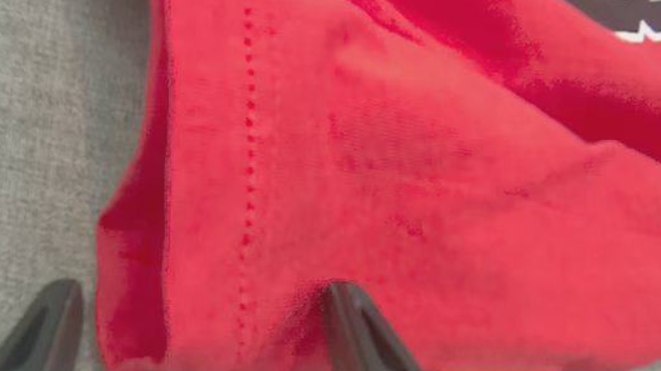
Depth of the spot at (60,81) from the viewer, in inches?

Approximately 4.3 inches.

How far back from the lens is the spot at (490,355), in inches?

Approximately 4.8 inches.

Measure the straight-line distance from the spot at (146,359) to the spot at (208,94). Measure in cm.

Approximately 4.0 centimeters.

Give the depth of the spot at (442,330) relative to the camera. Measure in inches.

Approximately 4.6 inches.

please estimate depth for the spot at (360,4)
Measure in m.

Approximately 0.141 meters.

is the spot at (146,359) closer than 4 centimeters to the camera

No.

